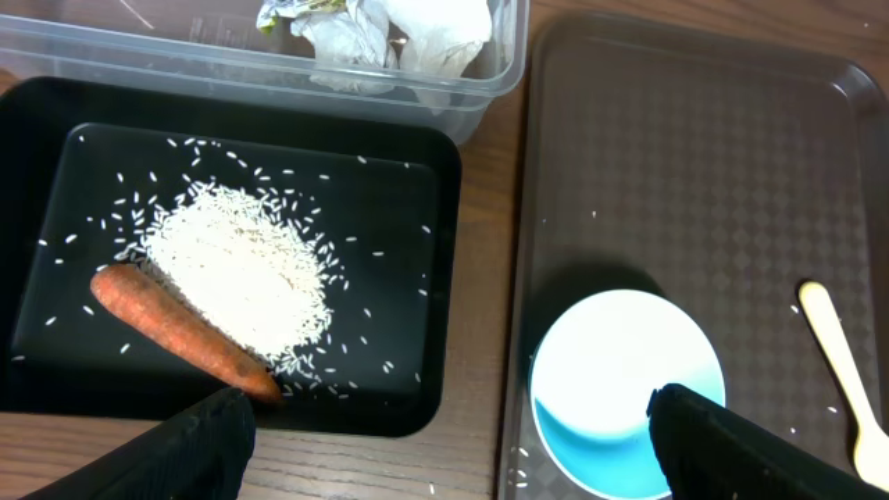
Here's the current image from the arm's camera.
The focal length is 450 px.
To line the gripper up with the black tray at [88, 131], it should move 0.239m left and 0.013m up.
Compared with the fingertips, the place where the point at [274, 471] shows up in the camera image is lower.
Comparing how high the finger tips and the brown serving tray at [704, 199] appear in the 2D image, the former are lower.
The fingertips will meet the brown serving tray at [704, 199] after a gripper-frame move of 0.197m right, 0.043m down and 0.256m forward.
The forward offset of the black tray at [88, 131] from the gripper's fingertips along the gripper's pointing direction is 0.230m.
